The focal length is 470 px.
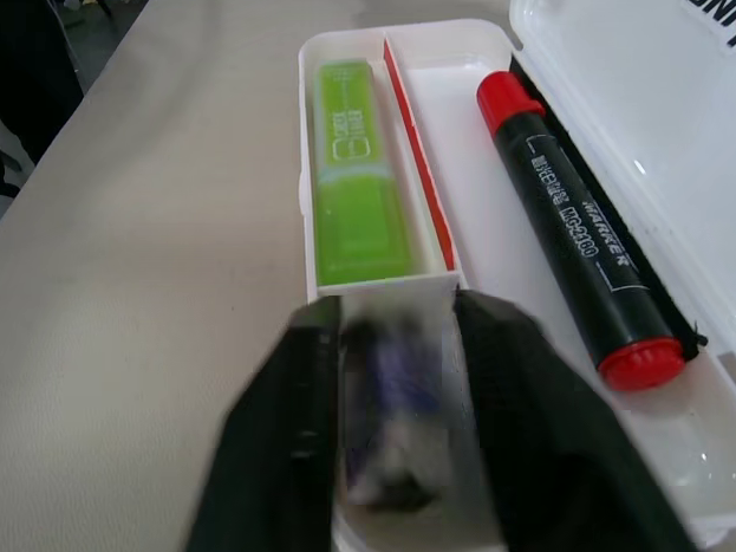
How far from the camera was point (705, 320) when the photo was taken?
10.8cm

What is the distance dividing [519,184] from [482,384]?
0.261 ft

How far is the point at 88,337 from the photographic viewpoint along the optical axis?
0.421 ft

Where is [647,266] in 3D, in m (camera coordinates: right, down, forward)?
(0.067, -0.002, 0.113)

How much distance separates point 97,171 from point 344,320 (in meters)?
0.132

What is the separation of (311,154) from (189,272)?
52mm

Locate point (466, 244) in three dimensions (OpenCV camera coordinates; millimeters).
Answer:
(30, -10, 143)

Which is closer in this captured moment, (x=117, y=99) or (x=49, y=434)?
(x=49, y=434)

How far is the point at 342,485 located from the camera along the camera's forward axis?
0.274 ft

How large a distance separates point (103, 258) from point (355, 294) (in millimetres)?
92

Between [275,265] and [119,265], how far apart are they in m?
0.050

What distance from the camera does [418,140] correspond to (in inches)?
5.91

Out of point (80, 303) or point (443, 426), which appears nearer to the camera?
point (443, 426)

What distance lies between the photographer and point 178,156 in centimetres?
17.9

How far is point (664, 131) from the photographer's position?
4.76 inches

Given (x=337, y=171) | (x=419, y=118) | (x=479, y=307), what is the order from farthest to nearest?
(x=419, y=118) > (x=337, y=171) > (x=479, y=307)

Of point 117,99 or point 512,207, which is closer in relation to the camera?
point 512,207

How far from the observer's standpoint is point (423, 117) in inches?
7.07

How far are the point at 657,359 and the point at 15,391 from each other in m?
0.154

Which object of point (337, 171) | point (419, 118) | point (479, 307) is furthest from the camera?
point (419, 118)

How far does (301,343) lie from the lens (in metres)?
0.078

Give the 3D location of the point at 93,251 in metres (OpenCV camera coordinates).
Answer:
(-0.089, -0.008, 0.149)

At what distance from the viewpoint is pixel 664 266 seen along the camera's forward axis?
11.7 centimetres
